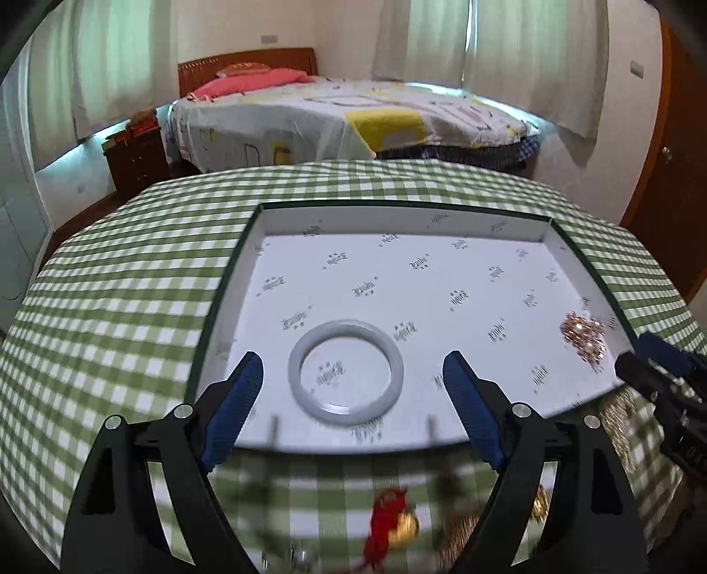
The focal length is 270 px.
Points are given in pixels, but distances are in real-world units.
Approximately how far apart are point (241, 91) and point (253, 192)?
5.613 feet

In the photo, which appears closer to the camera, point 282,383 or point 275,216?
point 282,383

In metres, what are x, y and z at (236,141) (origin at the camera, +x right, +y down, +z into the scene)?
(-0.386, -0.473, 0.746)

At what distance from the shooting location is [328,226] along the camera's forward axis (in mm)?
258

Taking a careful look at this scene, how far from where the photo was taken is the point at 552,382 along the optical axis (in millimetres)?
150

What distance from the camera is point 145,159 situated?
133.0cm

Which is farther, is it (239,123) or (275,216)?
(239,123)

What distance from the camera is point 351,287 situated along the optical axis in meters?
0.212

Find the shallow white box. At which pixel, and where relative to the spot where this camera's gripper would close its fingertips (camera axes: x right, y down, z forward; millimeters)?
(548, 230), offset (233, -100, 131)

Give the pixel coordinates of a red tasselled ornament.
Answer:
[391, 524]

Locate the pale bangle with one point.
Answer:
[345,372]

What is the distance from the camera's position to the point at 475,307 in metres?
0.201

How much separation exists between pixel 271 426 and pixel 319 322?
0.080m

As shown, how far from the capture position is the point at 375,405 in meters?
0.141

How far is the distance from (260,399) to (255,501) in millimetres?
63

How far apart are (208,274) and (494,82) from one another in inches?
69.90

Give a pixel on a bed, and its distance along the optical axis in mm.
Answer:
(354, 115), 447 mm

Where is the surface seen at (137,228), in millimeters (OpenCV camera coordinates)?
(-301, -79, 284)

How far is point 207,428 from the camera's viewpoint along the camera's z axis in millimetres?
64

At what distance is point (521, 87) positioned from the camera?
3.294ft

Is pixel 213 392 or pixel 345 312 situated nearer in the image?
pixel 213 392
